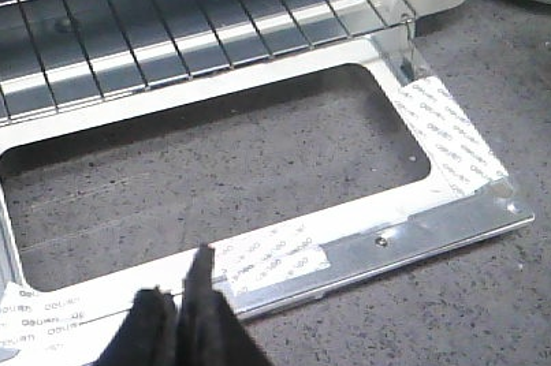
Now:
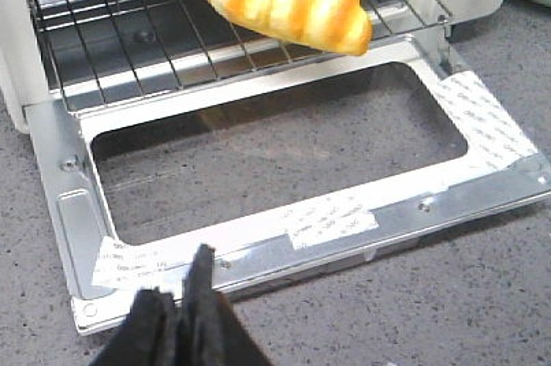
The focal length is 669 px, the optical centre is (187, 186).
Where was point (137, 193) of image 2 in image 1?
[55, 216]
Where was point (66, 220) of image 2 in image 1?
out of view
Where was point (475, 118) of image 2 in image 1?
[439, 133]
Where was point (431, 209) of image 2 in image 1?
[389, 244]
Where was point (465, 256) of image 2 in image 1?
[425, 291]
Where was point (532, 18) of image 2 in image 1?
[500, 8]
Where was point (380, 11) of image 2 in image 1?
[334, 3]
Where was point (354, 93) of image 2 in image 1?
[306, 95]
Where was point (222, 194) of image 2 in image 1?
[154, 217]
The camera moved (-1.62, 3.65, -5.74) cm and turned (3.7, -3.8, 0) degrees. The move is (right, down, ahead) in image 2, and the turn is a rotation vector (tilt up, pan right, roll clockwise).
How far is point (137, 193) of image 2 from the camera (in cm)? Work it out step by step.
Match in image 1: (55, 216)
Lens distortion: small
With the camera's turn undone = (55, 216) rotated by (-3.7, 3.8, 0) degrees = (100, 259)
Parallax in y = 259 − 193 = 66 px
Pixels from centre = 259 − 186 = 73 px
Depth = (focal length × move down − pixels from centre × move ahead) ÷ parallax = (669 × 3.65 − 73 × (-5.74)) ÷ 66 = (2441.85 − (-419.02)) ÷ 66 = 2860.87 ÷ 66 = 43.3 cm
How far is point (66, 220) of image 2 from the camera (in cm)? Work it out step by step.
Match in image 1: out of view, so can't triangulate
Depth by eye ≈ 37.6 cm
